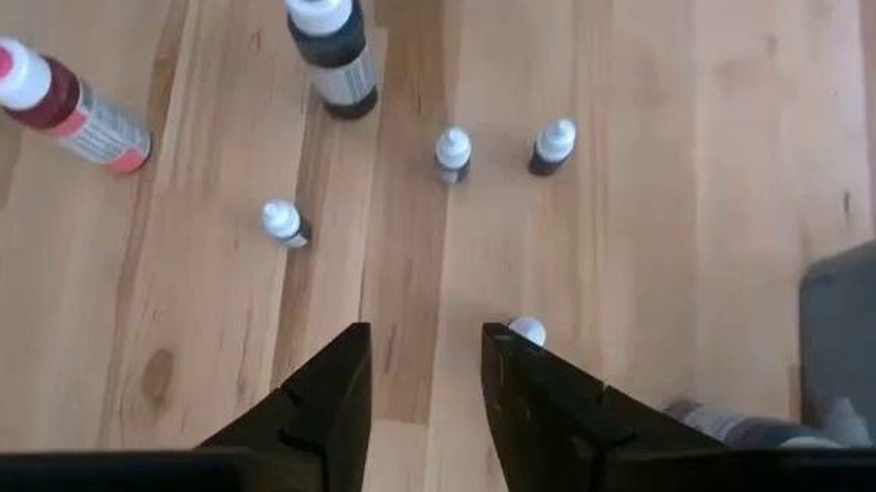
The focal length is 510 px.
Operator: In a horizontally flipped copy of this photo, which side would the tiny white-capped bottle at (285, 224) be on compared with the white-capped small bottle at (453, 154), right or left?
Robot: right
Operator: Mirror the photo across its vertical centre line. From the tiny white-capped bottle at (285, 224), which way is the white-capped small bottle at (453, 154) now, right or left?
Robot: left
